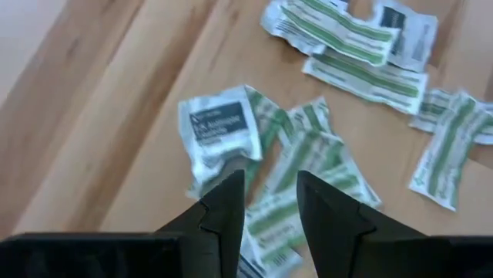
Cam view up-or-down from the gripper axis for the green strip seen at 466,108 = up
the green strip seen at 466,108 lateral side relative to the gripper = right
